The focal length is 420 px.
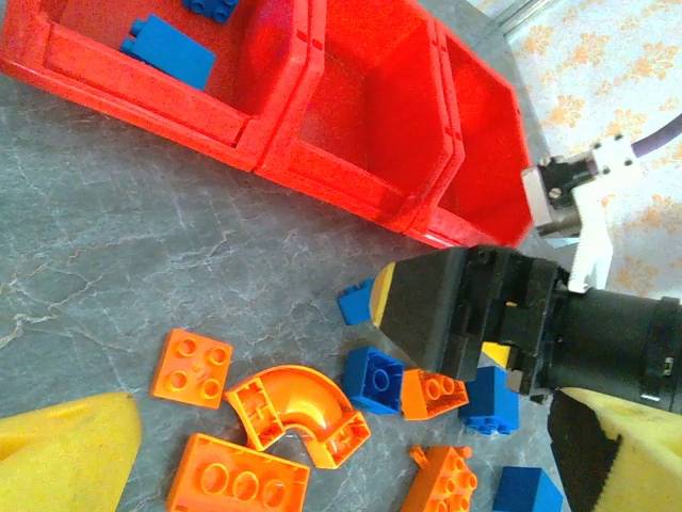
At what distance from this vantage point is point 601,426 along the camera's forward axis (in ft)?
0.243

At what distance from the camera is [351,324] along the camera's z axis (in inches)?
11.11

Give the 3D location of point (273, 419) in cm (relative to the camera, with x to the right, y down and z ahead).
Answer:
(-3.1, 8.1, 20.9)

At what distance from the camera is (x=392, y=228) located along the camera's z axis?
30.0 centimetres

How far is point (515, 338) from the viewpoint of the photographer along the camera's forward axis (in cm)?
18.3

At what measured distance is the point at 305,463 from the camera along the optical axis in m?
0.229

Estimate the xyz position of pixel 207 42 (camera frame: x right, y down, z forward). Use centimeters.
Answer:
(-8.7, -14.5, 28.2)

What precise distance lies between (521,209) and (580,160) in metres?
0.155

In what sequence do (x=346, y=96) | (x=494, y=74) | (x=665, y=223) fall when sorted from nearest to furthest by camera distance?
(x=346, y=96)
(x=494, y=74)
(x=665, y=223)

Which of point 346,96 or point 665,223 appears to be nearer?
point 346,96

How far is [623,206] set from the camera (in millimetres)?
617

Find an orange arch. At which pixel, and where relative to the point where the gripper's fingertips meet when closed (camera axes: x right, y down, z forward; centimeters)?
[298,411], offset (-2.1, 4.8, 13.0)

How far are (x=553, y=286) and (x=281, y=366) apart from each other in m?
0.139

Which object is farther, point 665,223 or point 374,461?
point 665,223

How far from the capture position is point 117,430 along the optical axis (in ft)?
0.289

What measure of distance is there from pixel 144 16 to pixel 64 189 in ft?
0.427

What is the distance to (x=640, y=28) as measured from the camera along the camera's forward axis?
1.978 feet

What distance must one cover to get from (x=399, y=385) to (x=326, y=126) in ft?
0.660

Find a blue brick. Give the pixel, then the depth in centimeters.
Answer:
(373, 379), 25.0 centimeters
